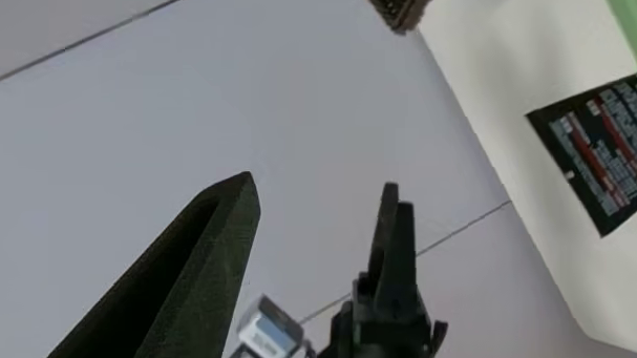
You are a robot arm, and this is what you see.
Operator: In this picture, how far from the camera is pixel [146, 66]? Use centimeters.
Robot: That's 83.4 centimeters.
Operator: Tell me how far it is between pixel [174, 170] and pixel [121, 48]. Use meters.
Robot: Around 0.146 meters.
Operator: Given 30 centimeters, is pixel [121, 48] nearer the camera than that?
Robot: No.
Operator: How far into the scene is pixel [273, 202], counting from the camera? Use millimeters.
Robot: Roughly 843 millimeters from the viewpoint.
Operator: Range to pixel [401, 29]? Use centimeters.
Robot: I'd say 58.5 centimeters.
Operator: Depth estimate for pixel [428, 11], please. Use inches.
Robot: Maybe 31.3 inches.
